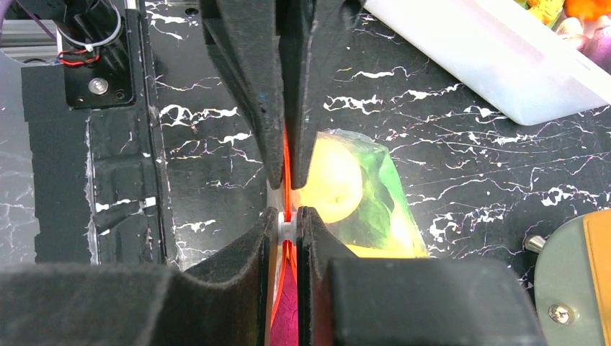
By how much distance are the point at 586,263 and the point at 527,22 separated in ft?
0.862

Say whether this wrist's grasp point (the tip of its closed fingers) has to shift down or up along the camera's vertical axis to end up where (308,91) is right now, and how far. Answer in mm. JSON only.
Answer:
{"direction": "up", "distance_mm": 50}

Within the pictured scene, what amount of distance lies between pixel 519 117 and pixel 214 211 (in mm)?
435

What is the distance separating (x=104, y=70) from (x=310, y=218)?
35.6 centimetres

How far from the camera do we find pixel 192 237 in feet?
1.136

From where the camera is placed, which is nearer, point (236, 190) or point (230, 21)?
point (230, 21)

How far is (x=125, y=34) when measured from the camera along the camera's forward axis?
1.216 feet

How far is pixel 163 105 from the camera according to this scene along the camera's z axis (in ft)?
1.206

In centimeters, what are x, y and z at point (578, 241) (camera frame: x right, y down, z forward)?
(30.3, 7.3, 34.3)

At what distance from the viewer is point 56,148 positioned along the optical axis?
0.335 m

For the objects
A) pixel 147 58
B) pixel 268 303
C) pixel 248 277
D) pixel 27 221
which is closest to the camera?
pixel 248 277

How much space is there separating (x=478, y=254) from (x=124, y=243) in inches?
17.02

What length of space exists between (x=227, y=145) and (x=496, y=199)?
0.372m

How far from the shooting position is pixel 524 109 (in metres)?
0.419

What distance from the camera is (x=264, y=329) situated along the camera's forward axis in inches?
3.52

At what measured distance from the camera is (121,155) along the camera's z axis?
349 millimetres

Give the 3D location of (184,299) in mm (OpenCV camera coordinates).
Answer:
(-16, 16, 41)

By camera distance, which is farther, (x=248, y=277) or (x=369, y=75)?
(x=369, y=75)

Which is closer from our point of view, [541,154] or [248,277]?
[248,277]

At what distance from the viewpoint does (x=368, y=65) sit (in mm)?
434

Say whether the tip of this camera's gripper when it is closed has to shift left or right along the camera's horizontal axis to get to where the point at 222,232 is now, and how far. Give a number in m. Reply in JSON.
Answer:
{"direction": "left", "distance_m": 0.086}

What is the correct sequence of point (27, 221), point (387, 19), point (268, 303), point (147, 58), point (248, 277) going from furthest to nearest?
point (387, 19), point (147, 58), point (27, 221), point (268, 303), point (248, 277)

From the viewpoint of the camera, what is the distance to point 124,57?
36.5 cm

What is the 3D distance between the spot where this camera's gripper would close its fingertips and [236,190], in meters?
0.228

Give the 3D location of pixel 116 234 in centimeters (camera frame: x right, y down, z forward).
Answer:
(-20.3, 6.3, 33.2)

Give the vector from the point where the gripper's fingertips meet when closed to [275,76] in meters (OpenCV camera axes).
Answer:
(-0.003, -0.054, -0.035)

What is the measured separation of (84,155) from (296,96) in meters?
0.318
